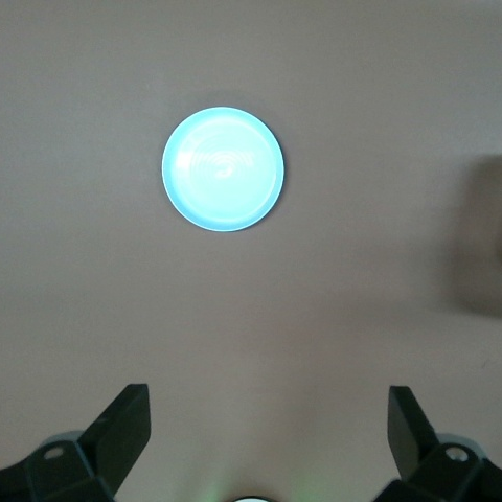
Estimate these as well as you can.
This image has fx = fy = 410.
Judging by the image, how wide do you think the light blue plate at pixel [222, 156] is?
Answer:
18.3cm
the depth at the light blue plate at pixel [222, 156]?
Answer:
Estimated at 61.6cm.
